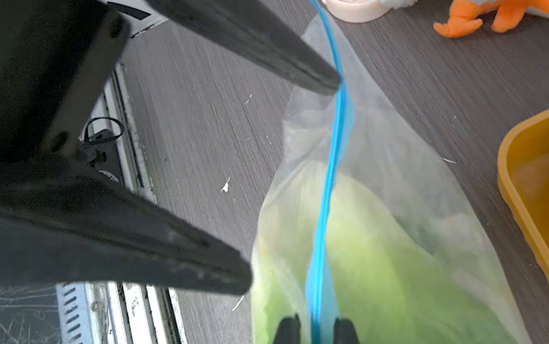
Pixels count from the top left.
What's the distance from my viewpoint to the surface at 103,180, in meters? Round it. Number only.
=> 0.13
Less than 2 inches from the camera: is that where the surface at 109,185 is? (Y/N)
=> N.
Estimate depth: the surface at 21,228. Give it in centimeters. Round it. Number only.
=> 9
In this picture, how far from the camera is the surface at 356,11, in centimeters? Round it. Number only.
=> 51
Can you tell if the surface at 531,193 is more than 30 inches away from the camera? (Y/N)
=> N.
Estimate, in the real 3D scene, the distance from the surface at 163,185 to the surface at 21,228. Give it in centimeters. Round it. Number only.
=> 48
